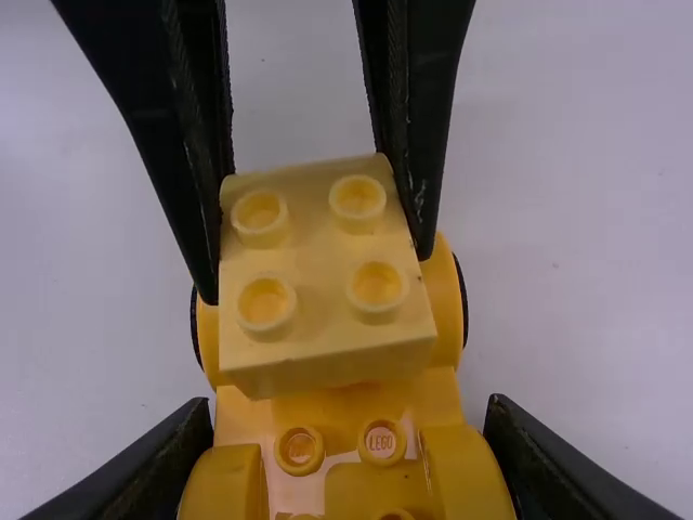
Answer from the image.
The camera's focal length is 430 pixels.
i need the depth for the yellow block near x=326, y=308 7.2 centimeters
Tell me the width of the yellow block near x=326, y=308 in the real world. 3.5 centimeters
